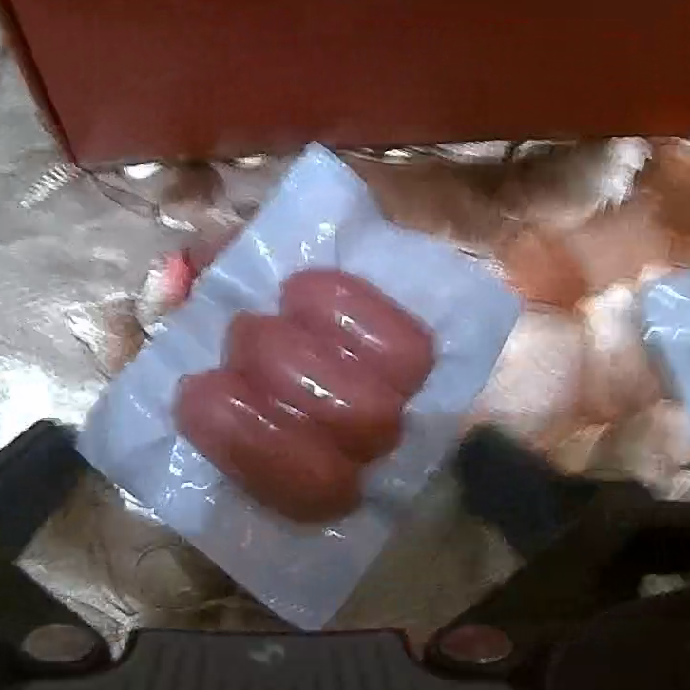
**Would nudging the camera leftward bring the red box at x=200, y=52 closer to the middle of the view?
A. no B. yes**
B

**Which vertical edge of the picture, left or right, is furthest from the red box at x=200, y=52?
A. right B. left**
A

